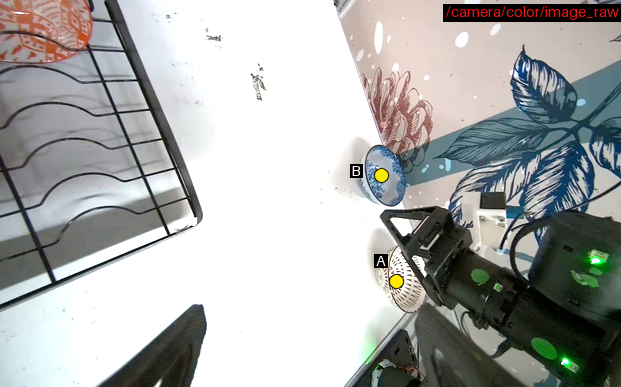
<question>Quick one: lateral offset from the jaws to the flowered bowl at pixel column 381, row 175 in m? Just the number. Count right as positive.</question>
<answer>+0.164</answer>
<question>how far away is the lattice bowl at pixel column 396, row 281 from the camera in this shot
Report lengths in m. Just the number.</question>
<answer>0.416</answer>
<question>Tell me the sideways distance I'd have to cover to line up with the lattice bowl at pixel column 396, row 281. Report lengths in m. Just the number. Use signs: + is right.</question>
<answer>+0.171</answer>
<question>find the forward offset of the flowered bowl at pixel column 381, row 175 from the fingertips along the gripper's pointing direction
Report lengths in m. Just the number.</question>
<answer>0.379</answer>
